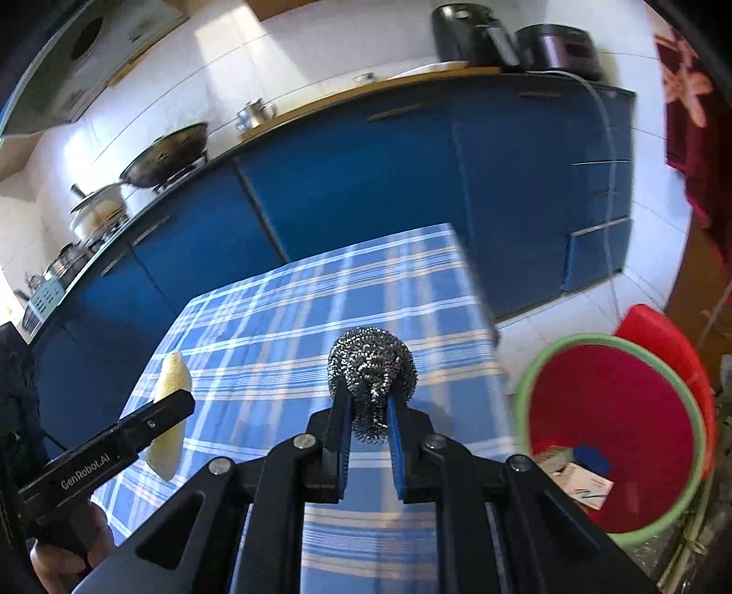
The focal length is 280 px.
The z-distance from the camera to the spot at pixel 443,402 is 21 centimeters.
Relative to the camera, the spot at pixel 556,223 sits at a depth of 68 centimeters.
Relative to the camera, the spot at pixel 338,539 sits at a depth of 15 centimeters.
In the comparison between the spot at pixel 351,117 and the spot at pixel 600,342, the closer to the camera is the spot at pixel 600,342.
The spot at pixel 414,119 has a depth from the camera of 49 centimeters.
